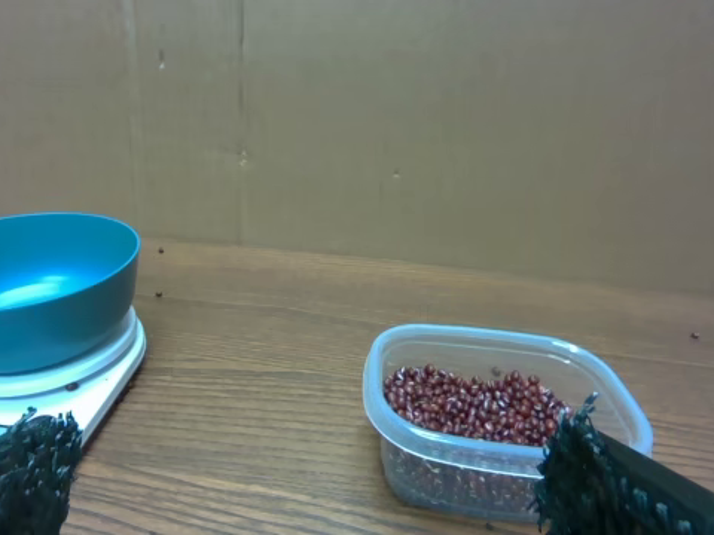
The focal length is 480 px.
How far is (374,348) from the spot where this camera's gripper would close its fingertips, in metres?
0.226

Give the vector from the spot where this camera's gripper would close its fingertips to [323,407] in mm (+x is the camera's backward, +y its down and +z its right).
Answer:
(-276, 73, -18)

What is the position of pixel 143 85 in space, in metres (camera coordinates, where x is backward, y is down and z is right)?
(-0.562, -0.222, -0.259)

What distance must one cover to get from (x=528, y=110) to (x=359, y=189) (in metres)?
0.210

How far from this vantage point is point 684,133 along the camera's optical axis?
1.832 feet

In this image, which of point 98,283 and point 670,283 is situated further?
point 670,283

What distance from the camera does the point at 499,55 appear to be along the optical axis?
1.754 ft

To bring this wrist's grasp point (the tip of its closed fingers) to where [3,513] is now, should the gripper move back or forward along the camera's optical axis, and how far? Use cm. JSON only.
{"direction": "back", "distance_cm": 2.5}

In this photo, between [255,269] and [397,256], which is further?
[397,256]

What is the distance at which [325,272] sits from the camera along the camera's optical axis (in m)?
0.583

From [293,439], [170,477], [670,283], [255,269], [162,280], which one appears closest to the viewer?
[170,477]

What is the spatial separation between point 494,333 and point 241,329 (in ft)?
0.765

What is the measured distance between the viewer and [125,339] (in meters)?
0.357

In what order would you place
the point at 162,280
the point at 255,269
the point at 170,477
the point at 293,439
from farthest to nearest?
the point at 255,269 > the point at 162,280 > the point at 293,439 > the point at 170,477

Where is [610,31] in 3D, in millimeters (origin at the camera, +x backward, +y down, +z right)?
(-521, -246, 263)

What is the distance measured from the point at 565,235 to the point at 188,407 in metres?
0.483

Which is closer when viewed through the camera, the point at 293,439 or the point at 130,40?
the point at 293,439

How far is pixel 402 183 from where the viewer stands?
1.957 ft

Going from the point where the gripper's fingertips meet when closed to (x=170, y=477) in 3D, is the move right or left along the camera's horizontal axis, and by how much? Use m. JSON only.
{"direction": "left", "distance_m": 0.110}

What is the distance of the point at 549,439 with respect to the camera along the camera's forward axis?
1.004ft

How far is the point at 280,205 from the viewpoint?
2.021ft

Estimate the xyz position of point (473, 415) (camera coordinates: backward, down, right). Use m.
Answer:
(-0.322, 0.097, 0.075)

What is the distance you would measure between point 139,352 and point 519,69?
1.580 ft

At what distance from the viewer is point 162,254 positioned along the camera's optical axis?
1.940 ft

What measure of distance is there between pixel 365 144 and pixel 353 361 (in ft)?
0.906

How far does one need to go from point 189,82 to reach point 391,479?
49.1cm

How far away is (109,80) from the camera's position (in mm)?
562
